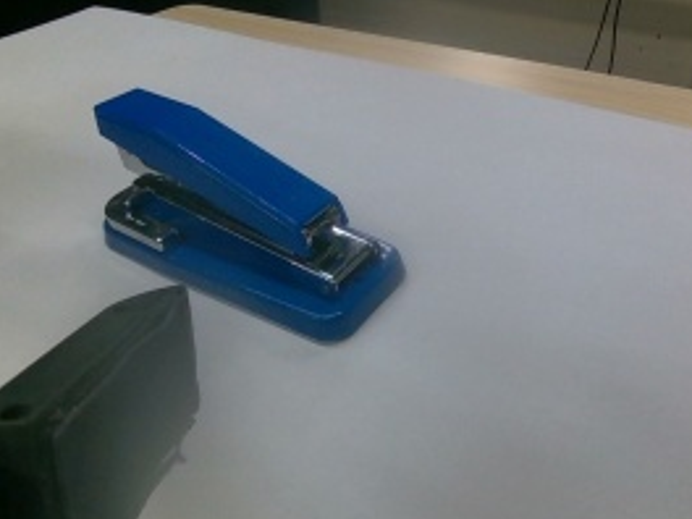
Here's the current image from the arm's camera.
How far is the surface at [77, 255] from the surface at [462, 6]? 136.1 cm
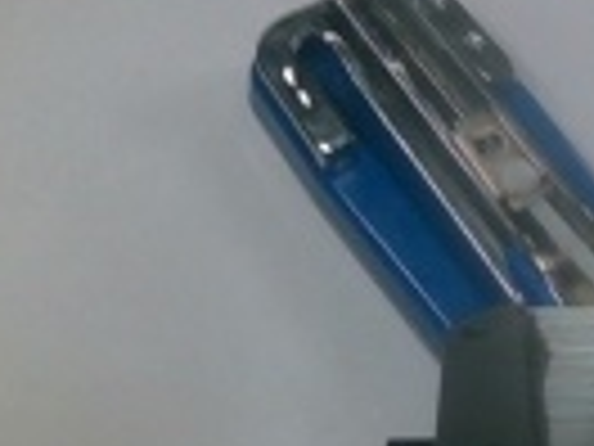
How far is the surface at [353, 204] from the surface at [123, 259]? 5.5 cm
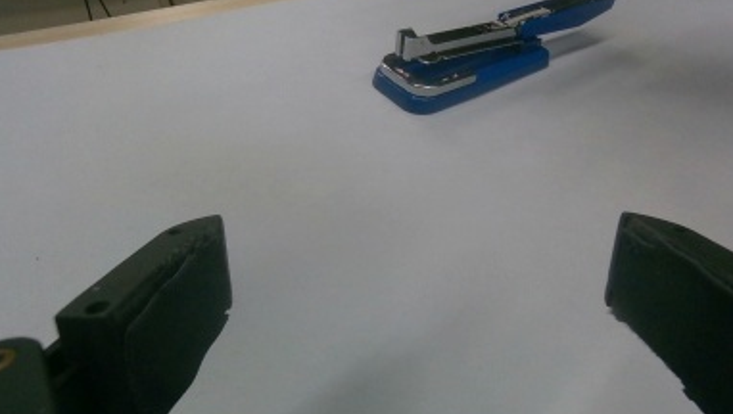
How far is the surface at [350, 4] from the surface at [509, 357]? 35.0 cm
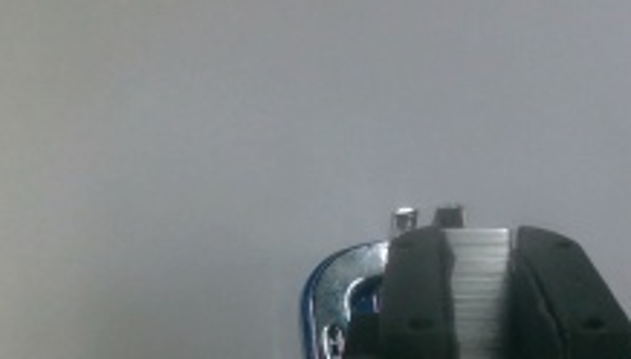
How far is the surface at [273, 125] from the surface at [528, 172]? 7.3 cm
